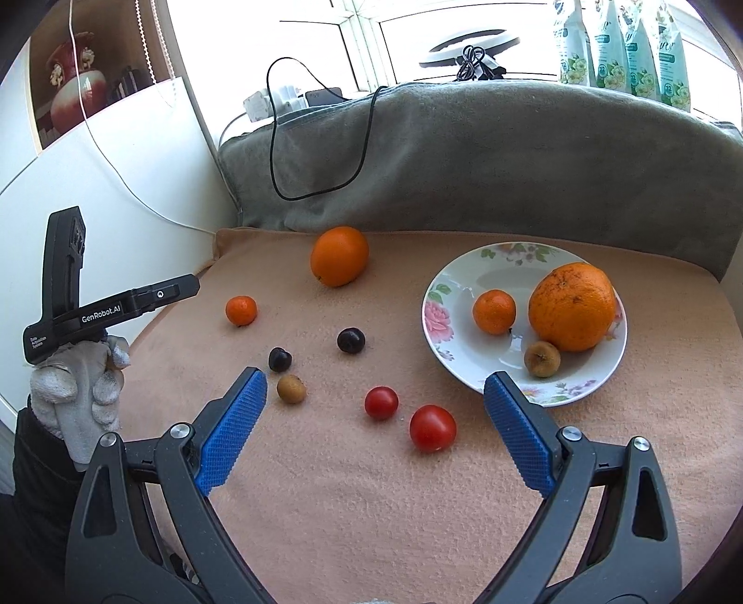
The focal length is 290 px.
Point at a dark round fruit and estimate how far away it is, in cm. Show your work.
Pixel: (352, 340)
Opposite edges: (336, 341), (365, 341)
Apparent size = 365 − 336 = 29 px
Real size ≈ 2.6 cm
Depth = focal length × real size ÷ apparent size = 290 × 2.6 ÷ 29 = 26.0 cm
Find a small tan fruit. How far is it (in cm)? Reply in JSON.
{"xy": [540, 357], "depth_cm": 17.4}
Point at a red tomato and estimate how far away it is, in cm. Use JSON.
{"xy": [432, 424], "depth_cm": 16.4}
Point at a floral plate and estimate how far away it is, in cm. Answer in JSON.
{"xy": [514, 267], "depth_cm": 26.1}
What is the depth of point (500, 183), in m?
0.26
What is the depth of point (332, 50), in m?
0.72
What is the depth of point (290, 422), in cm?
21.4
